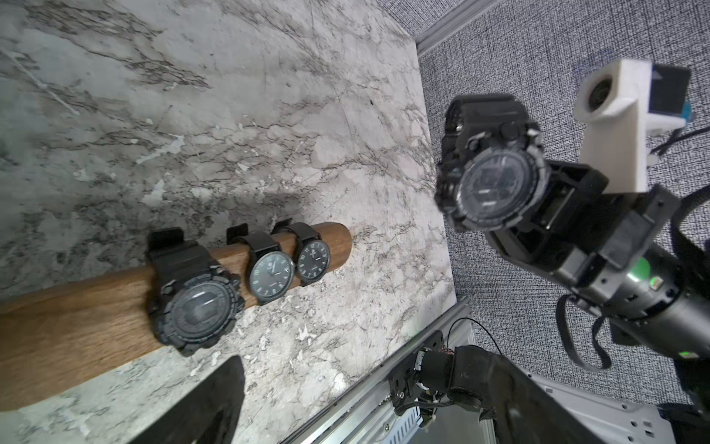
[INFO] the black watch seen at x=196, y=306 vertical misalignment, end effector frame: 24 millimeters down
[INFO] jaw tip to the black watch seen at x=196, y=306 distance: 121 millimeters
